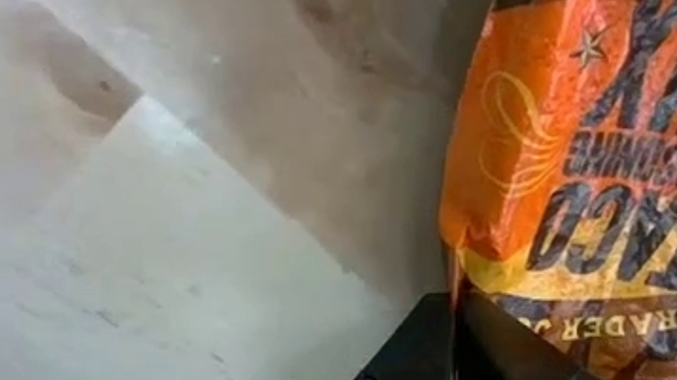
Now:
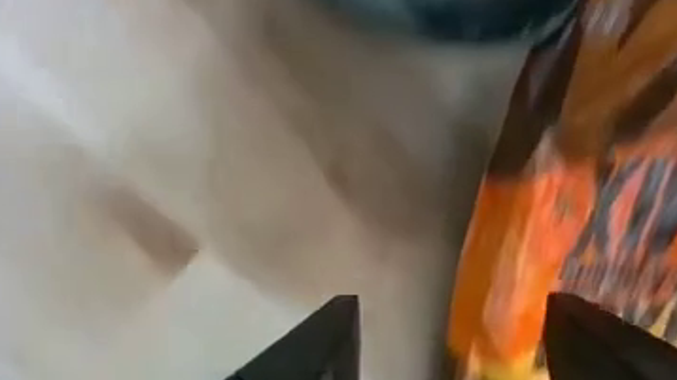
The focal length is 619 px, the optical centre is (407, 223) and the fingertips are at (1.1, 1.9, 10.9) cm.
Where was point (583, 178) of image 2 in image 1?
[618, 17]
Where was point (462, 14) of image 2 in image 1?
out of view
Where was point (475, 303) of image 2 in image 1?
[470, 178]
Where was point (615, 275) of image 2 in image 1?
[639, 154]
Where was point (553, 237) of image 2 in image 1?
[568, 96]
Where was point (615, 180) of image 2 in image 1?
[660, 23]
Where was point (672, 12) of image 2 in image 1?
out of view
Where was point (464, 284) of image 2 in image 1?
[458, 150]
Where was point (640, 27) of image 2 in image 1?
out of view
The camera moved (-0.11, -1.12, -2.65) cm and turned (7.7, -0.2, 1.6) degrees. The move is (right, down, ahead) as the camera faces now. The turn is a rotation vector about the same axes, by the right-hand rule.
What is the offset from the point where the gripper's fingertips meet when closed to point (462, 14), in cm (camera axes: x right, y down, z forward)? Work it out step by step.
Match in image 1: out of view, so can't triangulate
Depth ≈ 11.1 cm
Right of the camera = (x - centre x) × depth / focal length = (462 - 407) × 11.1 / 619 = 1.0 cm
Down from the camera = (y - centre y) × depth / focal length = (14 - 223) × 11.1 / 619 = -3.7 cm
From the fingertips = (right, down, depth) - fingertips = (1.0, -3.7, 11.1) - (1.1, 1.9, 10.9) = (-0.1, -5.6, 0.2) cm
If I closed now, would that point be between the fingertips? no
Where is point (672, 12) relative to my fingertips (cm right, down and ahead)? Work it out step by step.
Match in image 1: out of view, so can't triangulate
Depth ≈ 11.0 cm
Right of the camera = (x - centre x) × depth / focal length = (672 - 407) × 11.0 / 619 = 4.7 cm
Down from the camera = (y - centre y) × depth / focal length = (12 - 223) × 11.0 / 619 = -3.7 cm
From the fingertips = (right, down, depth) - fingertips = (4.7, -3.7, 11.0) - (1.1, 1.9, 10.9) = (3.6, -5.6, 0.1) cm
If I closed now, would that point be between the fingertips? no
